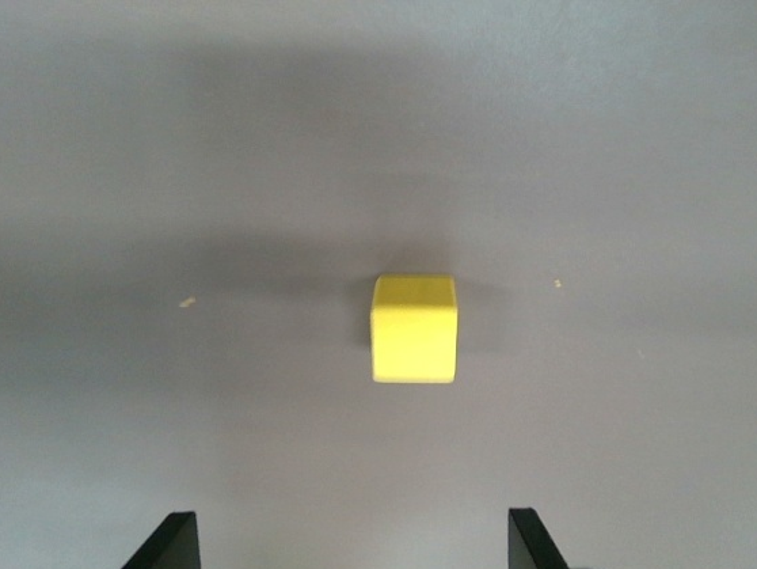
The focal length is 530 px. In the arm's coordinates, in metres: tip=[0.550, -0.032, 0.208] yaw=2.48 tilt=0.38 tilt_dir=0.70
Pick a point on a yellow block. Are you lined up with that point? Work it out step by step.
Yellow block: pixel (414, 313)
Where the gripper would land: (389, 300)
Error right in the picture ≈ 0.015 m
Error up in the picture ≈ -0.003 m
Picture right, in the arm's axes = (cos(yaw), sin(yaw)) = (cos(2.48), sin(2.48)) = (-0.789, 0.614)
Picture up, in the arm's axes = (-sin(yaw), cos(yaw)) = (-0.614, -0.789)
Move = error right × picture right + error up × picture up = 0.015 × (-0.789, 0.614) + (-0.003) × (-0.614, -0.789) = (-0.010, 0.012) m
Goal = tip + move = (0.550, -0.032) + (-0.010, 0.012) = (0.540, -0.020) m
Distance to move = √((-0.010)² + 0.012²) = 0.016 m
Lined up (within 0.02 m)? 0.016 < 0.02, so yes
